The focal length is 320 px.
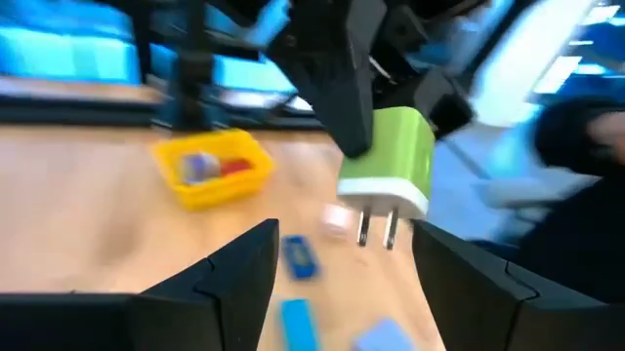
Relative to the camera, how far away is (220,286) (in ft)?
0.202

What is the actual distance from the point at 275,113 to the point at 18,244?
0.464 m

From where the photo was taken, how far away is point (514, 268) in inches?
2.78

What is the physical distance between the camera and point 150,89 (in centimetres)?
69.8

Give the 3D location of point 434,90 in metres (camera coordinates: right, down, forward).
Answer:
(0.066, -0.049, 0.175)

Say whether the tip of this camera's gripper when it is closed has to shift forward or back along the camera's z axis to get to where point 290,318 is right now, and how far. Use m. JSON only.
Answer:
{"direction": "forward", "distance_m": 0.257}

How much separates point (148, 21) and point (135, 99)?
31.7cm

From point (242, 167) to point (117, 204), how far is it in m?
0.190

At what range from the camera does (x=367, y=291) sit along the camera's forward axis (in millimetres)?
435

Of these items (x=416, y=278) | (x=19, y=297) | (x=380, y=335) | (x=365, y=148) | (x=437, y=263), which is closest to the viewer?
(x=19, y=297)

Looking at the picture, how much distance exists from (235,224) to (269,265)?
398 mm

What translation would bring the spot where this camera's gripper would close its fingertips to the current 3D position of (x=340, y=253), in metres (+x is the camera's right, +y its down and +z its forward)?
(0.027, 0.093, 0.367)

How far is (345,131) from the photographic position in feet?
0.448

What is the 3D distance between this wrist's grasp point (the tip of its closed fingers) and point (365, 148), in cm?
4.0

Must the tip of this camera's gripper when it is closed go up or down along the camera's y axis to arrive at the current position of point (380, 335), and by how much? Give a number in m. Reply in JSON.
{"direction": "down", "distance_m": 0.162}

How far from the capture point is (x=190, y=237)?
1.438 ft

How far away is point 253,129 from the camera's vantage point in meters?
0.676

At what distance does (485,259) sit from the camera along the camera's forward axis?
75 mm

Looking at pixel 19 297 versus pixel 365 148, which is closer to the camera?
pixel 19 297

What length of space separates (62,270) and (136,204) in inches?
4.88

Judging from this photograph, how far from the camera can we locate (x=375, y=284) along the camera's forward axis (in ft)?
1.465

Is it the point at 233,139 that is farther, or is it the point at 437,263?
the point at 233,139

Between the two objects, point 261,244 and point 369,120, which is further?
point 369,120

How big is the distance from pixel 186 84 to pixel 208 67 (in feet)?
0.190

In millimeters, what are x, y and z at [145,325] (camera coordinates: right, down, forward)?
(-21, 18, 38)

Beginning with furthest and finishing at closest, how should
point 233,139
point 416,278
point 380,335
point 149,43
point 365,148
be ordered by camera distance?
point 149,43 > point 233,139 > point 416,278 > point 380,335 > point 365,148

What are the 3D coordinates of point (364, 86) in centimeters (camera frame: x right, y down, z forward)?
(2.1, -4.0, 13.7)
